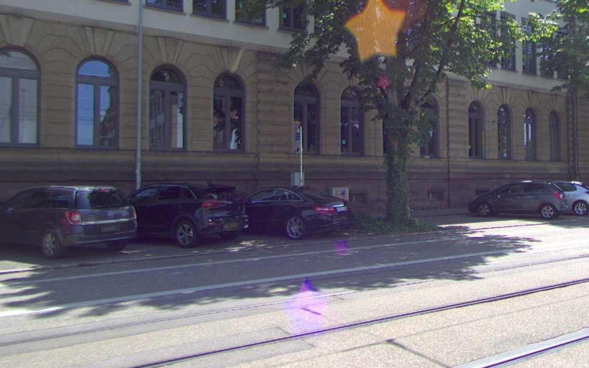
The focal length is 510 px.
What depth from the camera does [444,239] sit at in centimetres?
1157

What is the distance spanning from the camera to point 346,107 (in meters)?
22.2

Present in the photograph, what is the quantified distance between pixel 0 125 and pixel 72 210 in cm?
867

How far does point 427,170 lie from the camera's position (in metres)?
23.7

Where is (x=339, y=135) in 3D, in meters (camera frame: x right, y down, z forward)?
(1.98, -2.05, 22.01)

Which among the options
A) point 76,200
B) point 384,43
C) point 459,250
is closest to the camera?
point 459,250

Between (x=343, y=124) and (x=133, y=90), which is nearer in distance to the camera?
(x=133, y=90)

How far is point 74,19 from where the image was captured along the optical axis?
56.1ft

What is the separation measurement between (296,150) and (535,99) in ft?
51.8

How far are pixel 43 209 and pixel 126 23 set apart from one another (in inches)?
328

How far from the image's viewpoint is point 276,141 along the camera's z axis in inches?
792

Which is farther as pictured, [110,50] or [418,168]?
[418,168]

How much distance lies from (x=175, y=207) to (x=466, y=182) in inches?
652

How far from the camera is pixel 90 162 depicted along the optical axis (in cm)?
1729

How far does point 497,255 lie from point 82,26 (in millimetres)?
14607

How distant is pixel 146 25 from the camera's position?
18043mm

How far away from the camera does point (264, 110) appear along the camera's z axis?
19.9 m

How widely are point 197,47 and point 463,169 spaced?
45.3 feet

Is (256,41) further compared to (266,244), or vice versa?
(256,41)

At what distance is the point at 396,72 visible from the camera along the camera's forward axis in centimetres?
1401

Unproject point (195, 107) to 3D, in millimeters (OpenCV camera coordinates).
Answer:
(-3520, -2661, 18921)

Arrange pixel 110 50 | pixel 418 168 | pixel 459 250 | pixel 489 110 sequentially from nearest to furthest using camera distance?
pixel 459 250, pixel 110 50, pixel 418 168, pixel 489 110

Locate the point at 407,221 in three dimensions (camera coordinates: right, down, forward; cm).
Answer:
(348, 110, 1536)
